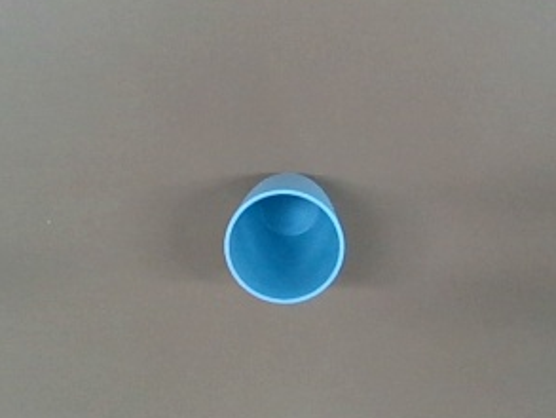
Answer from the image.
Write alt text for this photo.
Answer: An empty blue cup seen from above on a plain grey-brown surface.
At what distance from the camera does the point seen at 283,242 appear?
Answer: 57.7 cm
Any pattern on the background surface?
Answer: No, it looks plain, with no clear pattern.
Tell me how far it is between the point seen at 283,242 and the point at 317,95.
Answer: 11.7 cm
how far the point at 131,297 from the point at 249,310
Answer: 9.8 cm
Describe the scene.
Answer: A single blue cup stands with its open end facing the camera, and it looks empty. It sits on a plain grey-brown surface with soft shadows on either side. Nothing else stands out in view.
